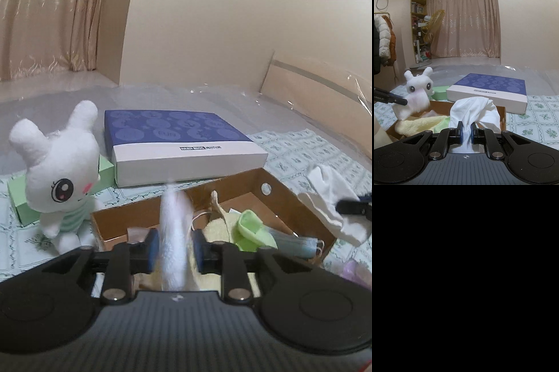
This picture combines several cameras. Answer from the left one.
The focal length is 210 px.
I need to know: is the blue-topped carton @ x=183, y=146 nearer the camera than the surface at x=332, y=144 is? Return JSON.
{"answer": true}
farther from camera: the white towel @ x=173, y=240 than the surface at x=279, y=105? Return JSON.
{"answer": false}
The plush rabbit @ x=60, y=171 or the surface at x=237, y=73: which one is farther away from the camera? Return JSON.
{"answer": "surface at x=237, y=73"}
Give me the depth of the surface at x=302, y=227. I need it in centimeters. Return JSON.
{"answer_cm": 35.8}
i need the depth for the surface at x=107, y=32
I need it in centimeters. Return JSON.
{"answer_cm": 106.2}
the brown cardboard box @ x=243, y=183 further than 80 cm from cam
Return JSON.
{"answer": false}
